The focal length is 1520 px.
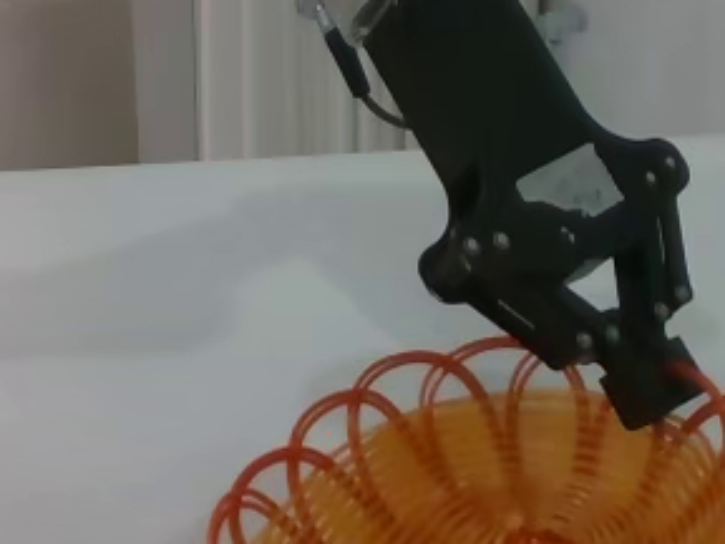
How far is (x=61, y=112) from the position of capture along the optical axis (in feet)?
8.069

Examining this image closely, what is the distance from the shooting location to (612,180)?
417mm

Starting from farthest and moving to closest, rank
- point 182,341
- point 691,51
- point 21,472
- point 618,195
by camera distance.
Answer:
point 691,51 > point 182,341 > point 21,472 > point 618,195

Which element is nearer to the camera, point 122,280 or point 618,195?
point 618,195

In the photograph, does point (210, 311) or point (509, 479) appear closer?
point (509, 479)

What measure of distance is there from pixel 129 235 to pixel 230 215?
0.052 metres

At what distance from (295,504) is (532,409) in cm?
7.8

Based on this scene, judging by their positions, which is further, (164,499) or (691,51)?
(691,51)

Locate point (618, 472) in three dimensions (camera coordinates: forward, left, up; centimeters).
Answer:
(44.9, -7.5, -5.9)

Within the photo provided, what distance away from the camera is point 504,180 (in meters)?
0.413

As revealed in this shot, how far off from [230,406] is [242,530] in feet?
0.338

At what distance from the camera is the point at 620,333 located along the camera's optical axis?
417mm

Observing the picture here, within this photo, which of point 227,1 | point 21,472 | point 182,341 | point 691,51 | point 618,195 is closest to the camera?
point 618,195

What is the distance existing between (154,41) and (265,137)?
21.9 cm

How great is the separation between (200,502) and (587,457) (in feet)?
0.400

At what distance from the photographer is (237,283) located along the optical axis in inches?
25.53

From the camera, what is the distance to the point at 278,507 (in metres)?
0.451

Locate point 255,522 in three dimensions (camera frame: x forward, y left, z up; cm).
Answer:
(45.4, 3.2, -7.4)

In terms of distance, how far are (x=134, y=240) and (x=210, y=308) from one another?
3.40 inches

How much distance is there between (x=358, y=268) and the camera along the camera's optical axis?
66.5cm

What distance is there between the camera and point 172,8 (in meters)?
1.961

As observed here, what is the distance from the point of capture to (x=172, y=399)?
21.54 inches

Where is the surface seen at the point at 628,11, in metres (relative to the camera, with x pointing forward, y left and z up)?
(1.664, -0.291, 0.286)
